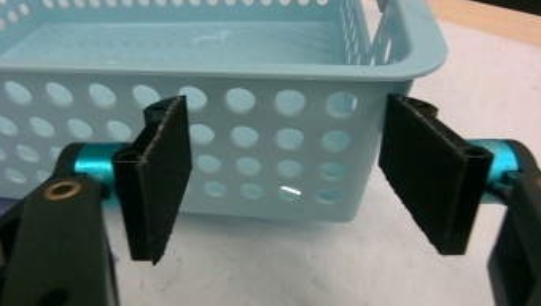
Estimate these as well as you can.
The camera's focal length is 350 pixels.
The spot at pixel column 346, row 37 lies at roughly 0.241 m from the camera.
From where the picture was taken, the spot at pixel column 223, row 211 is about 0.155 m away.
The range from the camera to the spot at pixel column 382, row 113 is 0.104 m.
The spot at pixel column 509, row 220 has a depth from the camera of 0.071 m.
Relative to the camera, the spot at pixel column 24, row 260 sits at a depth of 0.051 m.
